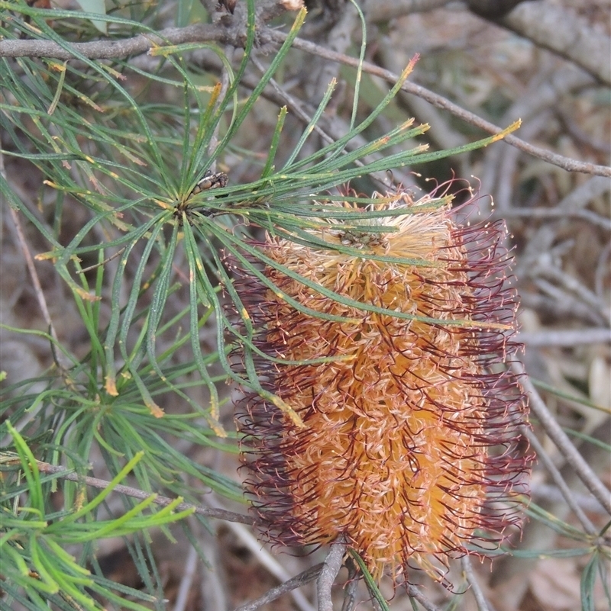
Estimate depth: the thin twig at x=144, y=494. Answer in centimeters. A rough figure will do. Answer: ~28 centimeters
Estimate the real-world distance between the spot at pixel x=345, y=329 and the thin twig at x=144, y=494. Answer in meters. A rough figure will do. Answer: ~0.08 meters
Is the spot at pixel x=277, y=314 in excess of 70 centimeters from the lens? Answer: nope
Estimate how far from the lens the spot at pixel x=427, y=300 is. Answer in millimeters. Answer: ~303 millimeters
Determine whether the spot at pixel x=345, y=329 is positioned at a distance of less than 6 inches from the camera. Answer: nope
